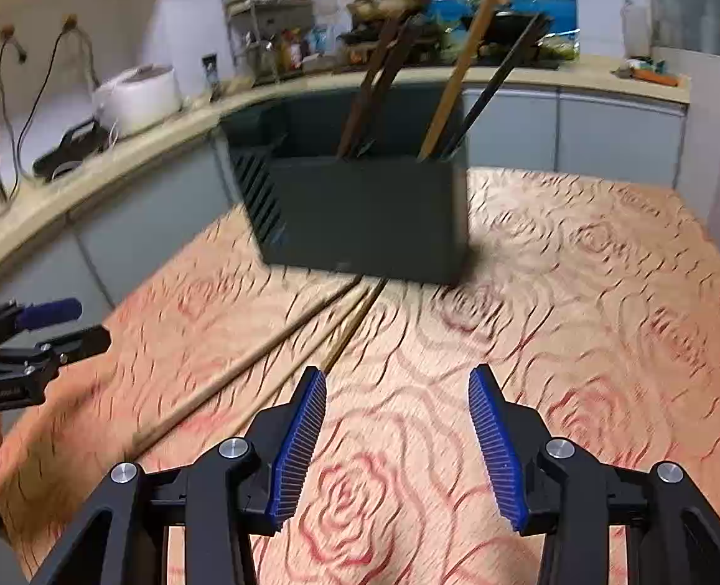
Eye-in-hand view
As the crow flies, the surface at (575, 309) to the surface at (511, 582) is 8.3 in.
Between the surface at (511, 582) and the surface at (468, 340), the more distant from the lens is the surface at (468, 340).
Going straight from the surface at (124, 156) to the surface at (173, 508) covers 31.8 in.
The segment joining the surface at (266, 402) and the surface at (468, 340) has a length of 5.9 in.
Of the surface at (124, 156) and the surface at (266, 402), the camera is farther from the surface at (124, 156).
